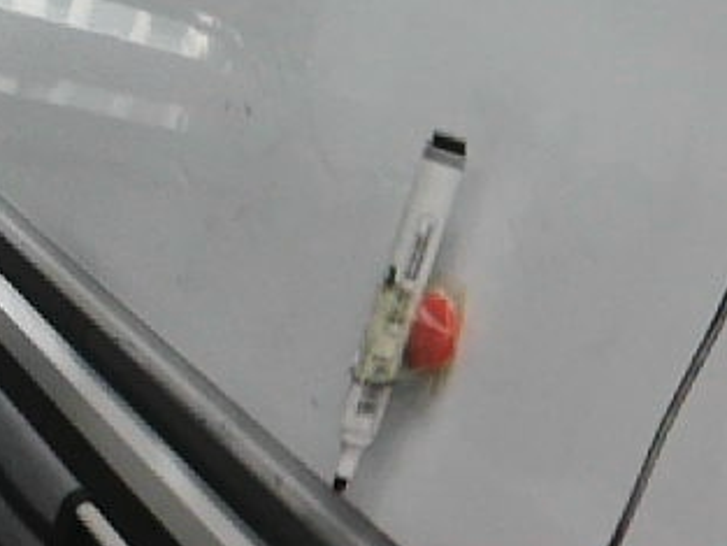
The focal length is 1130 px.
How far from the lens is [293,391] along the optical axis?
475 millimetres

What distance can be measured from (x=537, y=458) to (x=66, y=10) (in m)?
0.437

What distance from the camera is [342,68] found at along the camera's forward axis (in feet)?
1.545

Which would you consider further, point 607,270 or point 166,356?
point 166,356

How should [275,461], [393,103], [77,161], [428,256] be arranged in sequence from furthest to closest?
[77,161]
[275,461]
[393,103]
[428,256]

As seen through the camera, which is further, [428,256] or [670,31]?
[428,256]

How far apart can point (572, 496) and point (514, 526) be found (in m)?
0.028

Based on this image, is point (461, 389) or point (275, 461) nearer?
point (461, 389)

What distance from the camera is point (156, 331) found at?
57.0 centimetres

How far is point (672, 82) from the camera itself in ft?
1.114

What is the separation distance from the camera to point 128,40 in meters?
0.620

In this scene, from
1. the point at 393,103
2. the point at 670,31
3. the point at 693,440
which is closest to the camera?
the point at 693,440

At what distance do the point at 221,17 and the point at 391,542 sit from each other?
264 mm

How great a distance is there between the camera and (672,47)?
1.119 feet

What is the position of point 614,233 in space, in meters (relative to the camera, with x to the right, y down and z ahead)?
(0.078, -0.013, 0.350)

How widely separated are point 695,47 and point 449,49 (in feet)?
0.363

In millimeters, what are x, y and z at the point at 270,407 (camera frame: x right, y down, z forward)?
(-39, 57, 488)

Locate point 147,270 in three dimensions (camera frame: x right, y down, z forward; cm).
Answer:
(-10.5, 0.0, 58.1)

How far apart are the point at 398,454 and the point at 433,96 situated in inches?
5.22

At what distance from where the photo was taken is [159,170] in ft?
1.910

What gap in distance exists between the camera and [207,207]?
54.3 cm

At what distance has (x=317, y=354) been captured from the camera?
0.465m

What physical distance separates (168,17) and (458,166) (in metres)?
0.254
